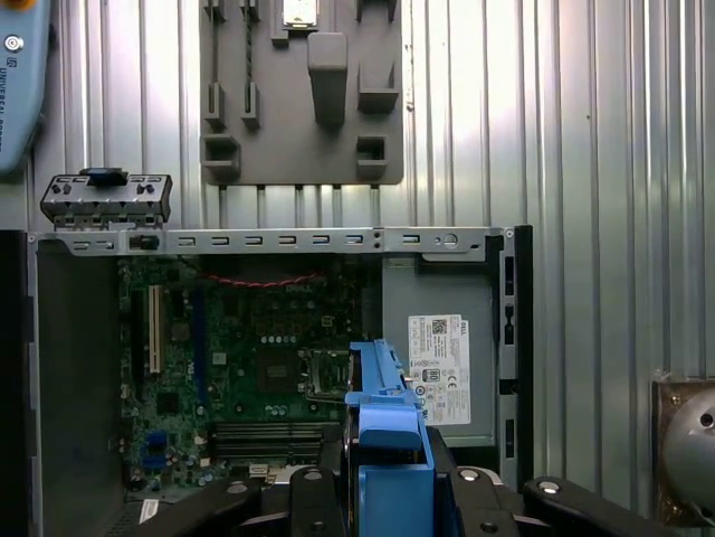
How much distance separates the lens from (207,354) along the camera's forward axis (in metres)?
0.44

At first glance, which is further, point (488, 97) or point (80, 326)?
point (488, 97)

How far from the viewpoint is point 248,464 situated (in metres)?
0.44

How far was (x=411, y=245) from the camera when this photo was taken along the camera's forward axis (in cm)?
29.5

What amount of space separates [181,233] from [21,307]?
0.382 feet

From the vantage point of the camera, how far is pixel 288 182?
458mm

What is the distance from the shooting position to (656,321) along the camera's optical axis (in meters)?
0.48

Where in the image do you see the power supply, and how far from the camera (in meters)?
(438, 352), 0.310 meters

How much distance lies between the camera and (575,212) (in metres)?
0.48

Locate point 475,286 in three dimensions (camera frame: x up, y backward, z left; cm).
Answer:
(-0.9, -31.0, -8.3)

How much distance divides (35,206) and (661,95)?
68.3cm

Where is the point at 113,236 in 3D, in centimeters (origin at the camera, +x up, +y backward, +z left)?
(2.5, -28.6, 15.9)

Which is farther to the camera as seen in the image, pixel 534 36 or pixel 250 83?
pixel 534 36

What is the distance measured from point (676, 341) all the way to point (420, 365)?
35.2 centimetres

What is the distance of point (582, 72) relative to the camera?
47.7cm

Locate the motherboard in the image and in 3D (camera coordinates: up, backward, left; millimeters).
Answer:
(258, 358), at (-84, -444, 99)

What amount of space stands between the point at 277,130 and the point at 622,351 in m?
0.44

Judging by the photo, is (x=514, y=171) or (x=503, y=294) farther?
(x=514, y=171)

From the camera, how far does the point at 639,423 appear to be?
0.48m

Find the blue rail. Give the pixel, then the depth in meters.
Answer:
[385, 437], 0.122 meters
